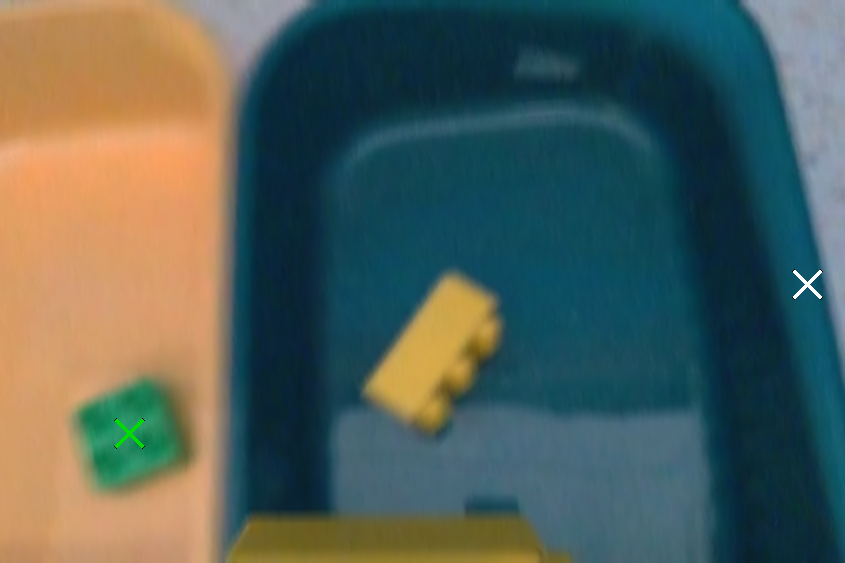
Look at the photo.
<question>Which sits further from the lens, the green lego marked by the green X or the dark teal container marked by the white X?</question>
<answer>green lego</answer>
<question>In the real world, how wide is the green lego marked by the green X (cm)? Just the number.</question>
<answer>3.5</answer>
